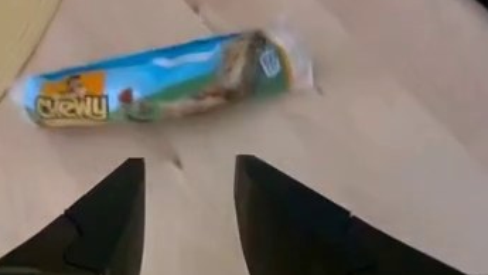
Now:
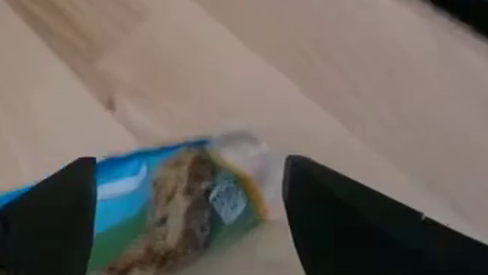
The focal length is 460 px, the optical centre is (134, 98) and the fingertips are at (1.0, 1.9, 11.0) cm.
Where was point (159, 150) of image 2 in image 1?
[228, 36]
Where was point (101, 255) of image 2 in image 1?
[188, 89]
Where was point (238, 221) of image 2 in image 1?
[275, 79]
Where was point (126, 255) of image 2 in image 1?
[204, 90]
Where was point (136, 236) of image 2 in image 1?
[209, 82]
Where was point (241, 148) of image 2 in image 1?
[281, 34]
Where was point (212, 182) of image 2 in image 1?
[262, 48]
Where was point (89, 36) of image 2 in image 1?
out of view
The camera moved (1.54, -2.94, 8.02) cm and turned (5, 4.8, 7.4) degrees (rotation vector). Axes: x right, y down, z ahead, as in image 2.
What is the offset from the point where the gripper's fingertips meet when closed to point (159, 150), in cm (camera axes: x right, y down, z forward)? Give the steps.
Same point in image 1: (228, 36)
Lens distortion: small
Without the rotation = (228, 36) rotated by (-5, -4.8, -7.4) degrees = (182, 68)
Shift in y = 68 - 150 = -82 px
Pixels from centre = 68 - 98 = -30 px
Depth = (focal length × move down - pixels from centre × move ahead) / shift = (460 × (-2.94) - (-30) × 8.02) / (-82) = (-1352.4 - (-240.6)) / (-82) = -1111.8 / (-82) = 13.6 cm
Right of the camera = (x - centre x) × depth / focal length = (159 - 134) × 13.6 / 460 = 0.7 cm
Down from the camera = (y - centre y) × depth / focal length = (150 - 98) × 13.6 / 460 = 1.5 cm
Offset = (right, down, depth) - fingertips = (0.7, 1.5, 13.6) - (1.0, 1.9, 11.0) = (-0.3, -0.4, 2.6) cm
Between the fingers? no
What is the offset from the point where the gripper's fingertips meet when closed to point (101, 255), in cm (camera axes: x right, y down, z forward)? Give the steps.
Same point in image 1: (188, 89)
Lens distortion: small
Without the rotation = (188, 89) rotated by (-5, -4.8, -7.4) degrees = (150, 125)
Shift in y = 125 - 255 = -130 px
Pixels from centre = 125 - 98 = 27 px
Depth = (focal length × move down - pixels from centre × move ahead) / shift = (460 × (-2.94) - 27 × 8.02) / (-130) = (-1352.4 - 216.54) / (-130) = -1568.94 / (-130) = 12.1 cm
Right of the camera = (x - centre x) × depth / focal length = (101 - 134) × 12.1 / 460 = -0.9 cm
Down from the camera = (y - centre y) × depth / focal length = (255 - 98) × 12.1 / 460 = 4.1 cm
Offset = (right, down, depth) - fingertips = (-0.9, 4.1, 12.1) - (1.0, 1.9, 11.0) = (-1.9, 2.2, 1.1) cm
Between the fingers? no
